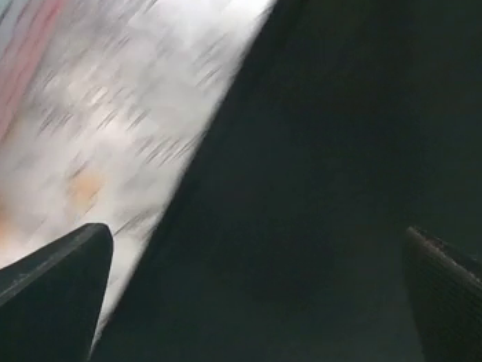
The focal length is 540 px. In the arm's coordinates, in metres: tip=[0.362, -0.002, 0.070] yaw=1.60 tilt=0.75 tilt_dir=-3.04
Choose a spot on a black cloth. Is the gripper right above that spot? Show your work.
Black cloth: at (474, 69)
Spot straight below the gripper: (261, 206)
Error right in the image ≈ 0.071 m
Error up in the image ≈ 0.049 m
Image right, in the arm's axes = (cos(yaw), sin(yaw)) = (cos(1.60), sin(1.60)) = (-0.029, 1.000)
Image up, in the arm's axes = (-sin(yaw), cos(yaw)) = (-1.000, -0.029)
Move = error right × image right + error up × image up = 0.071 × (-0.029, 1.000) + 0.049 × (-1.000, -0.029) = (-0.051, 0.070) m
Target = tip + move = (0.362, -0.002) + (-0.051, 0.070) = (0.311, 0.068) m
Distance to move = √((-0.051)² + 0.070²) = 0.087 m
Lined up (within 0.02 m)? 0.087 ≥ 0.02, so no
